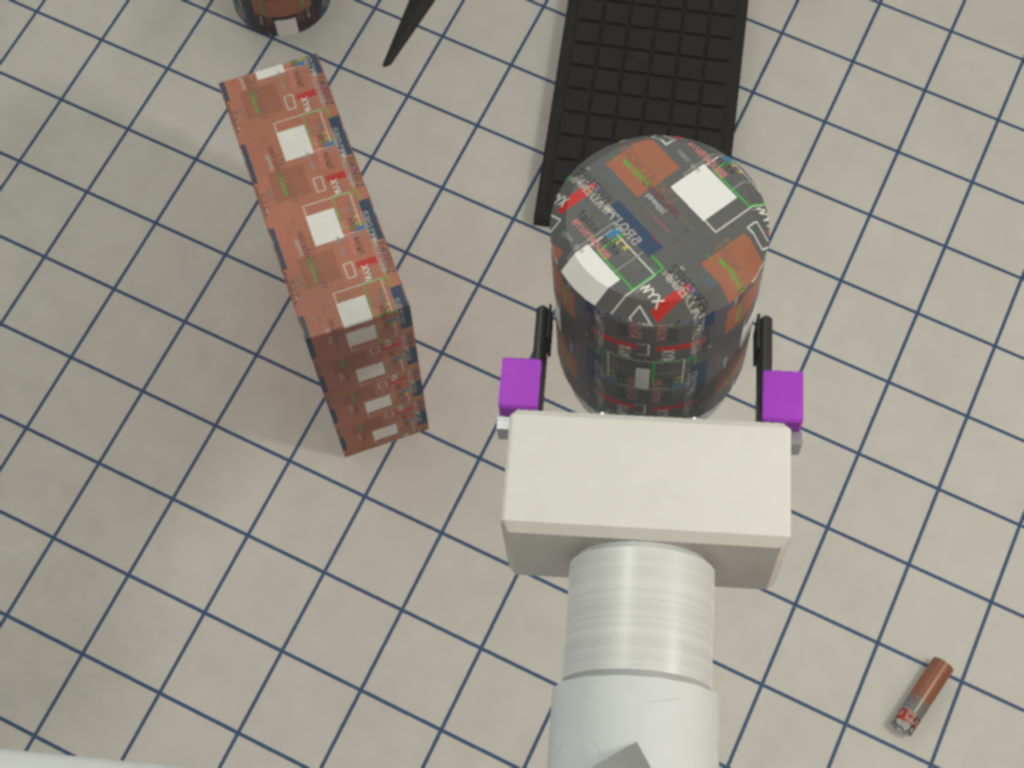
Prompt: Find which of the box at (330, 252) and the jar at (656, 276) lies farther from the camera.
Response: The box.

Prompt: Please compute the straight-line distance between point (542, 235) and the jar at (656, 276).
Response: 495 millimetres.

Prompt: Give the depth of the battery at (922, 696) relative to the camera.
Response: 888 millimetres.

